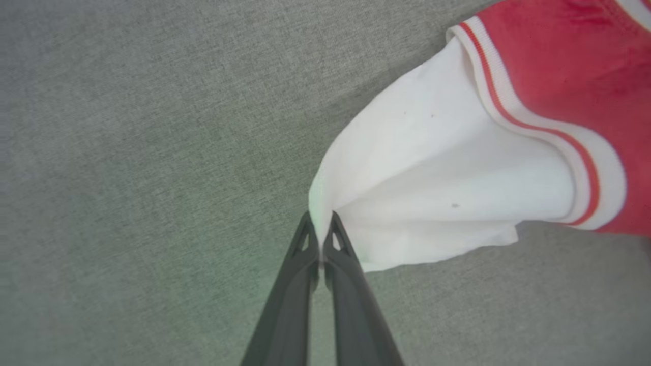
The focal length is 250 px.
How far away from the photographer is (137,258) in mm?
148

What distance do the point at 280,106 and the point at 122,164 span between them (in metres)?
0.10

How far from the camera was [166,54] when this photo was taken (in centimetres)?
14.8

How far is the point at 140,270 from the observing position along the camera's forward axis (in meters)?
0.15

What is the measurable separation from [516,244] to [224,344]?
0.634ft

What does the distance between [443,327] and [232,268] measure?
0.14m

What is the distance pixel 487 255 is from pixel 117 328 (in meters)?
0.24

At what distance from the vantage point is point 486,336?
159mm

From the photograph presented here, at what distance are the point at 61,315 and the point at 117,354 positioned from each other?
0.143ft

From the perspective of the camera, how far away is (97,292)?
0.15m

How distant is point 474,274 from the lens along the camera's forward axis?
0.15 metres

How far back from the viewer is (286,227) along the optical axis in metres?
0.15

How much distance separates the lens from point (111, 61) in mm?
148

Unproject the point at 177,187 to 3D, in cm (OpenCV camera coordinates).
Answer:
(-8.6, 0.6, 14.7)

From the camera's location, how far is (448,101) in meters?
0.13

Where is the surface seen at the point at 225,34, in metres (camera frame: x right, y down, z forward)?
(-0.059, -0.086, 0.150)

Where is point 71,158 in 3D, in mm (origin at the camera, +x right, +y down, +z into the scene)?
(-154, -11, 146)

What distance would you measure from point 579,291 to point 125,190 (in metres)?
0.30
